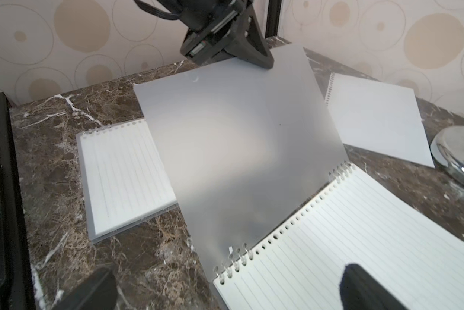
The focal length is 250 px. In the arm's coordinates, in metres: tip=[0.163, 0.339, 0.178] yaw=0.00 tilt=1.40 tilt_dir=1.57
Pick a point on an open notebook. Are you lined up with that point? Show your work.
Open notebook: pixel (374, 254)
Going straight down, the gripper lands: below the picture
Gap right in the picture ≈ 0.163 m
Gap up in the picture ≈ 0.104 m
Picture right, in the arm's axes = (cos(yaw), sin(yaw)) = (cos(0.00), sin(0.00)) = (1.000, 0.000)
Picture up, in the arm's axes = (-sin(yaw), cos(yaw)) = (0.000, 1.000)
Move = gap right × picture right + gap up × picture up = 0.163 × (1.000, 0.000) + 0.104 × (0.000, 1.000) = (0.163, 0.104) m
Target = tip + move = (0.163, 0.339) + (0.163, 0.104) = (0.326, 0.443) m
Length of the move = √(0.163² + 0.104²) = 0.193 m
Lined up (within 0.02 m)? 0.193 ≥ 0.02, so no
